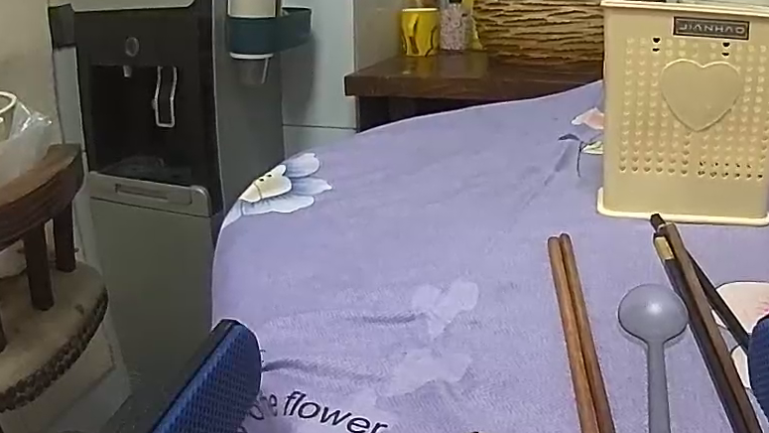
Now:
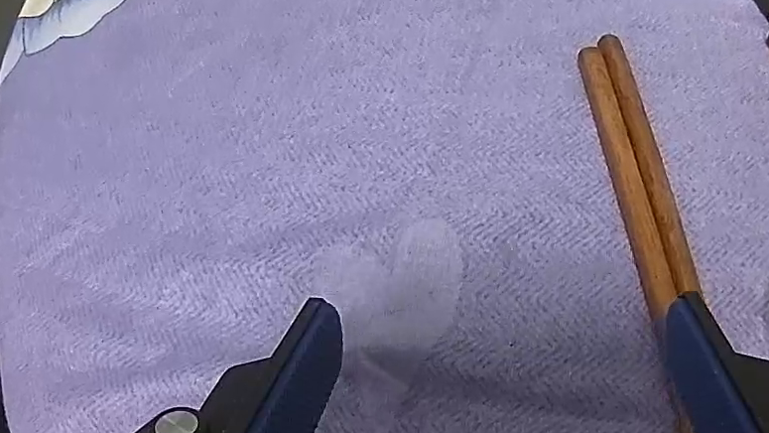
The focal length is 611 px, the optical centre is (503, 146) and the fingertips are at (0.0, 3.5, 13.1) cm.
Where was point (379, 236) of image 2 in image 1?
[441, 285]
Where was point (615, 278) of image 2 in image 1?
[547, 305]
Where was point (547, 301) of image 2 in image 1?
[513, 308]
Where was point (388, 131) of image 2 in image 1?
[450, 260]
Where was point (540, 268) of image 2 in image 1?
[512, 299]
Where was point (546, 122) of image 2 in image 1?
[525, 263]
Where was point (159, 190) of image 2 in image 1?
[335, 269]
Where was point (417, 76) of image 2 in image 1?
[466, 246]
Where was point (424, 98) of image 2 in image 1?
[468, 253]
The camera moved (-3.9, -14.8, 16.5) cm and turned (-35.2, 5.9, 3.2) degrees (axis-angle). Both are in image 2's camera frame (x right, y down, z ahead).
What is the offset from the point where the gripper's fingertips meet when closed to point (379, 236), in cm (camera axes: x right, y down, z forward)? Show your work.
In image 1: (441, 285)
Lens distortion: small
With the camera's turn undone = (441, 285) rotated by (35.2, -5.9, -3.2) degrees = (367, -101)
Shift in y = -101 - 236 = -337 px
Pixels from centre = -101 - 146 = -247 px
Depth = (focal length * move down - pixels from centre * move ahead) / shift = (611 * (-14.8) - (-247) * 16.5) / (-337) = (-9042.8 - (-4075.5)) / (-337) = -4967.3 / (-337) = 14.7 cm
Right of the camera = (x - centre x) * depth / focal length = (379 - 503) * 14.7 / 611 = -3.0 cm
Down from the camera = (y - centre y) * depth / focal length = (236 - 146) * 14.7 / 611 = 2.2 cm
Offset = (right, down, depth) - fingertips = (-3.0, 2.2, 14.7) - (0.0, 3.5, 13.1) = (-3.0, -1.3, 1.6) cm
Would closing now pinch that exact spot? no
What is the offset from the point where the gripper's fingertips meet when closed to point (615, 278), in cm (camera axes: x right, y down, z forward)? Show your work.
In image 1: (547, 305)
Lens distortion: small
With the camera's turn undone = (547, 305) rotated by (35.2, -5.9, -3.2) degrees = (480, -85)
Shift in y = -85 - 278 = -363 px
Pixels from centre = -85 - 146 = -231 px
Depth = (focal length * move down - pixels from centre * move ahead) / shift = (611 * (-14.8) - (-231) * 16.5) / (-363) = (-9042.8 - (-3811.5)) / (-363) = -5231.3 / (-363) = 14.4 cm
Right of the camera = (x - centre x) * depth / focal length = (615 - 503) * 14.4 / 611 = 2.6 cm
Down from the camera = (y - centre y) * depth / focal length = (278 - 146) * 14.4 / 611 = 3.1 cm
Offset = (right, down, depth) - fingertips = (2.6, 3.1, 14.4) - (0.0, 3.5, 13.1) = (2.6, -0.4, 1.3) cm
Would closing now pinch that exact spot? maybe
